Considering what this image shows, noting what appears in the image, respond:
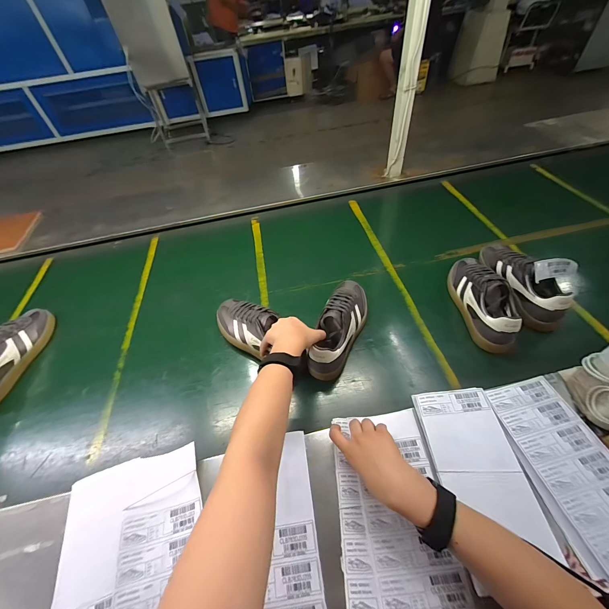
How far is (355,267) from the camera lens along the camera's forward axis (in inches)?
31.48

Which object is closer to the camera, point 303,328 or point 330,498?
point 330,498

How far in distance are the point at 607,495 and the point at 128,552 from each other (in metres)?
0.679

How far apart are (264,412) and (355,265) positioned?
55.2cm

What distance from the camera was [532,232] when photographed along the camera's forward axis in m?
1.187

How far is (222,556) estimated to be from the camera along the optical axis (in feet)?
0.696

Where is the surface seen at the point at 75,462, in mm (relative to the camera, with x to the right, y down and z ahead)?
(-420, 290, 525)

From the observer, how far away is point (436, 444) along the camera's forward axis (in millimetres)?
460

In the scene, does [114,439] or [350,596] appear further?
[114,439]

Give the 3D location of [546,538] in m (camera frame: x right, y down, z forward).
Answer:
(0.319, 0.309, 0.377)

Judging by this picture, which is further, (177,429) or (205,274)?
(205,274)

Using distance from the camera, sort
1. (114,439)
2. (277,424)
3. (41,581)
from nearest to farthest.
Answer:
1. (277,424)
2. (41,581)
3. (114,439)

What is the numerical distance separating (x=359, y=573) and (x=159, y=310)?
2.251ft

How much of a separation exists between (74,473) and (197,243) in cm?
65.6

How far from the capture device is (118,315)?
76.9cm

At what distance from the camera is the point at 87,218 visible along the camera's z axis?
1010mm

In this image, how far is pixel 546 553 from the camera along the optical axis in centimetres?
36.5

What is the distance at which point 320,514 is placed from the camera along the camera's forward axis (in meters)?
0.423

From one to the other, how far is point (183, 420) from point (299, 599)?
13.52 inches

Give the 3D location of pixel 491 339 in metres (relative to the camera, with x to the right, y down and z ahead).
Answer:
(0.378, 0.070, 0.576)

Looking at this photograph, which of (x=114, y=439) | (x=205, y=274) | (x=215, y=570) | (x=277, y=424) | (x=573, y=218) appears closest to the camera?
(x=215, y=570)

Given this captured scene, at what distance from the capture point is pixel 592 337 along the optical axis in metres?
0.599

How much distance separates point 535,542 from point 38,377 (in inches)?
39.69
